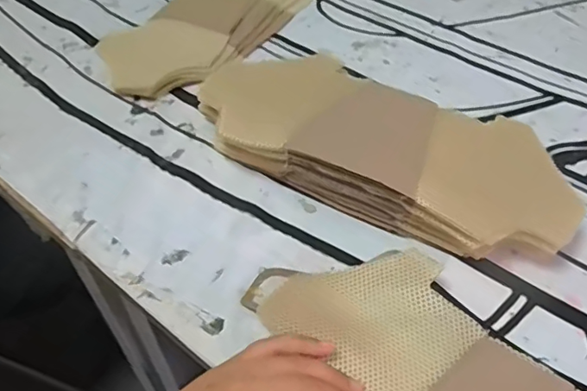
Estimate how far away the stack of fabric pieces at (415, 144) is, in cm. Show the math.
Endpoints: (200, 88), (582, 221)
True size ~ 35.8 cm
Size in the image = sqrt((582 - 200)**2 + (221 - 88)**2) = 404 px
Focal length ~ 530 px
Distance from the camera = focal length * true size / size in the image = 530 * 35.8 / 404 = 47.0 cm
